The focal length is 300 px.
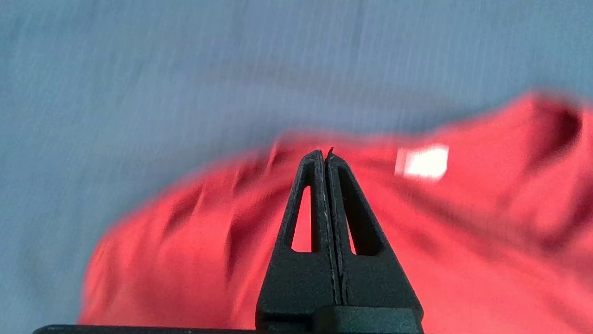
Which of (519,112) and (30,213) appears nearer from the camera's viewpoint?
(30,213)

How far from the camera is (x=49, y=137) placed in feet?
0.555

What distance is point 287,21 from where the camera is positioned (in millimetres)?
189

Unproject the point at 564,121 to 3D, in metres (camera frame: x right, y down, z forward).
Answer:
(0.199, -0.037, 0.222)

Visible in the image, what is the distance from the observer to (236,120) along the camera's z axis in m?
0.187

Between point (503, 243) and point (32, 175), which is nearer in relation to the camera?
point (32, 175)

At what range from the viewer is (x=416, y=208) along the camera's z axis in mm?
210

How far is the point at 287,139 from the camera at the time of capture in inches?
7.61

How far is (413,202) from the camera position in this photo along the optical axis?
21.0 cm

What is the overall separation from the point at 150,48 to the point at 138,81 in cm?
2.1

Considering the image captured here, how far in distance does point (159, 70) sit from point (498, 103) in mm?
230

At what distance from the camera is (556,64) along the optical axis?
22.5cm

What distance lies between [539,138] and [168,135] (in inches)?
10.28

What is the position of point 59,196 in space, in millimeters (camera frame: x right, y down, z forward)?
(-133, 14, 168)

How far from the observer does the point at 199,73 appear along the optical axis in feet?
0.599

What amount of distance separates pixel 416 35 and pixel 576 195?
0.543ft
